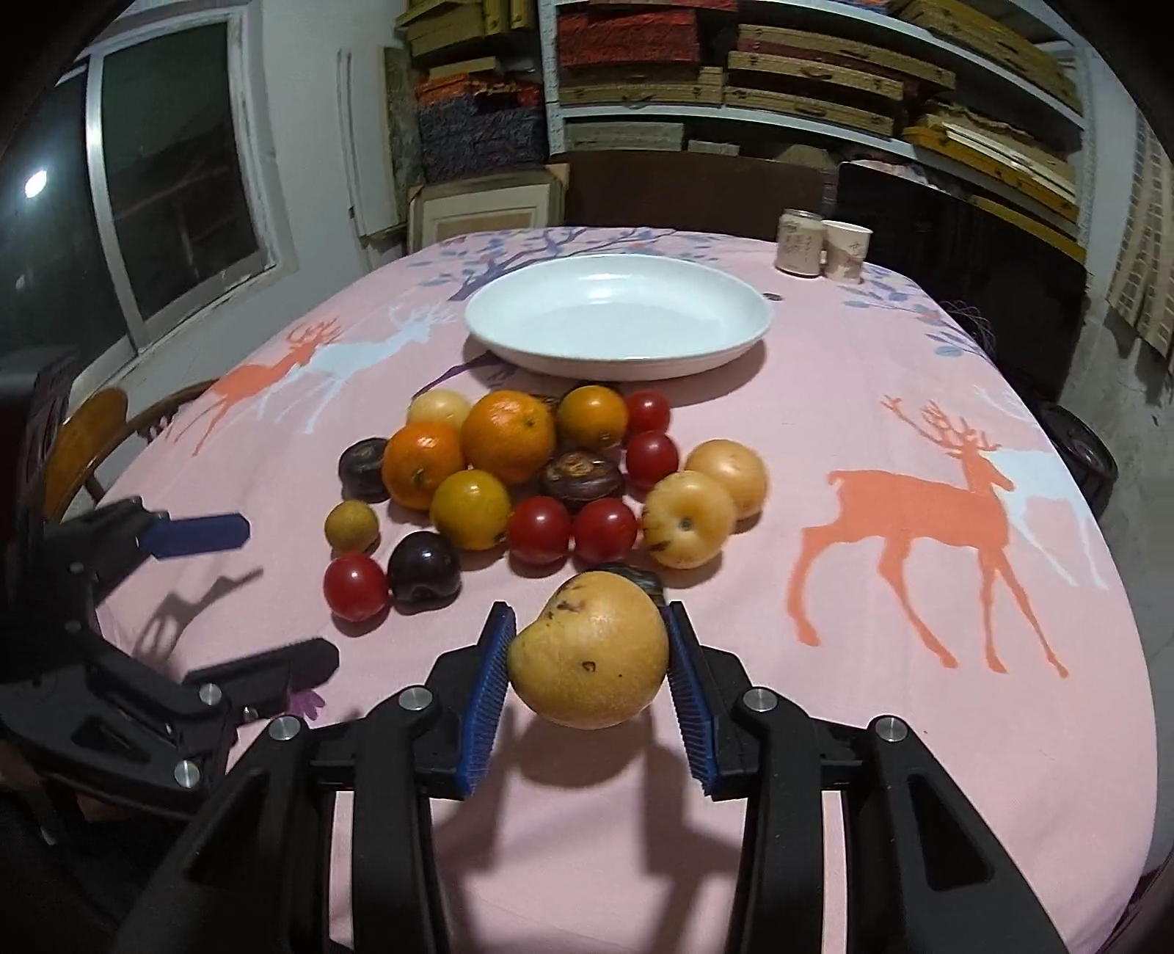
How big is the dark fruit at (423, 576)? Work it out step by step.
Physical size ≈ 3.0 cm
Opposite edges: (418, 531), (426, 601)
Size in pixels = sqrt((426 - 418)^2 + (601 - 531)^2) = 70 px
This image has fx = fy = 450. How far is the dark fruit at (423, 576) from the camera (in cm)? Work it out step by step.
Distance from the camera = focal length * physical size / size in pixels = 450 * 3.0 / 70 = 19.3 cm
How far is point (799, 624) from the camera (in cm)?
16.9
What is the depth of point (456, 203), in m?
1.337
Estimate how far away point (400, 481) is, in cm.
20.7
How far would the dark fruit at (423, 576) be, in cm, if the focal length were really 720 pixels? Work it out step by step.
Distance from the camera = focal length * physical size / size in pixels = 720 * 3.0 / 70 = 30.9 cm
